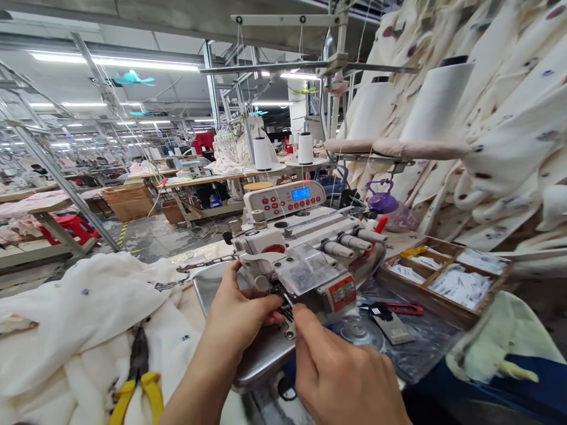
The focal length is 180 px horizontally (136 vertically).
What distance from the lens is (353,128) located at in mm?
480

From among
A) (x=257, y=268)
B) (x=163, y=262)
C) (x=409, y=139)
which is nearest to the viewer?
(x=257, y=268)

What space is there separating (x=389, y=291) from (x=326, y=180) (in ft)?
1.182

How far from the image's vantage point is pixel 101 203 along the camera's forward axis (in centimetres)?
379.7

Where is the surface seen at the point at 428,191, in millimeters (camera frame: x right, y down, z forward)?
(433, -84, 588)

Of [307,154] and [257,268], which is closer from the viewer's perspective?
[257,268]

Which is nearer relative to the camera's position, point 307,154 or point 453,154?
point 453,154

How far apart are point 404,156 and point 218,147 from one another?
89.79 inches

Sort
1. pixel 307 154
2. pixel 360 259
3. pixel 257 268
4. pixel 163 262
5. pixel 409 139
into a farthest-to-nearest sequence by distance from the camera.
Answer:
pixel 307 154, pixel 163 262, pixel 409 139, pixel 360 259, pixel 257 268

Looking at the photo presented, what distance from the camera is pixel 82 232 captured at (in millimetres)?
2168

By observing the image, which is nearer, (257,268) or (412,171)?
(257,268)

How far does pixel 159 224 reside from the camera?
2507mm

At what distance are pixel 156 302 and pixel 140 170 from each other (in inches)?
141.69

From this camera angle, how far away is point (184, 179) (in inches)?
75.65

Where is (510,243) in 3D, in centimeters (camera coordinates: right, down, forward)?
(71.5, 12.8, 64.1)

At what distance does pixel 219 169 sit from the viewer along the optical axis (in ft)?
6.803

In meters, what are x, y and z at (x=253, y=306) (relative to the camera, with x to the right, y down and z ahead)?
(-0.032, 0.132, 0.195)

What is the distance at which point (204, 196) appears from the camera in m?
2.217

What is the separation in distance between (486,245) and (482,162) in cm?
30.0

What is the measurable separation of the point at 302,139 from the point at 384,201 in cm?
31.5

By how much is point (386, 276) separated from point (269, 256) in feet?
0.984

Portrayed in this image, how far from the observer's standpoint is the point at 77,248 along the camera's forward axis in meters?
1.834

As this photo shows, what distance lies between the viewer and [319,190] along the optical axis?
352mm
